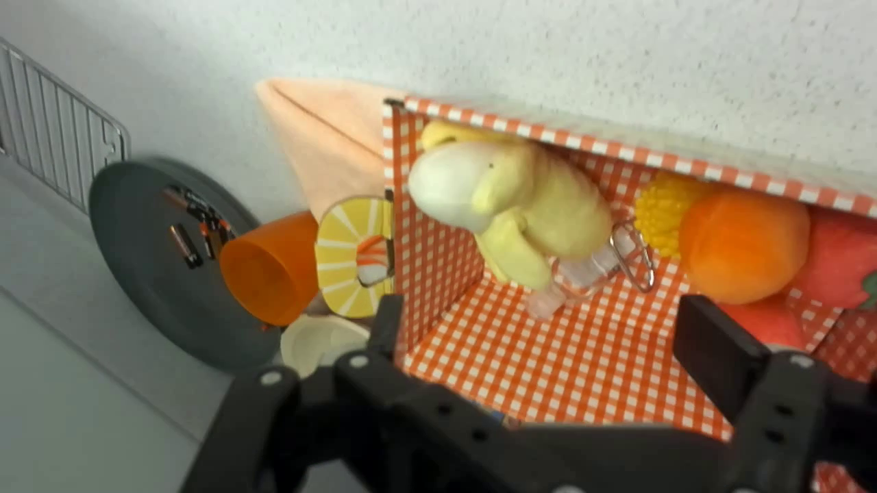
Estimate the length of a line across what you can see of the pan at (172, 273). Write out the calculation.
Physical size ~ 23.1 cm
Edge pixels: (102, 169), (277, 345)
Apparent size = sqrt((277 - 102)**2 + (345 - 169)**2) = 248 px
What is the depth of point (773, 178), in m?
0.174
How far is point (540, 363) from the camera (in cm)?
31.7
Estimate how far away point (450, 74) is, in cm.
30.6
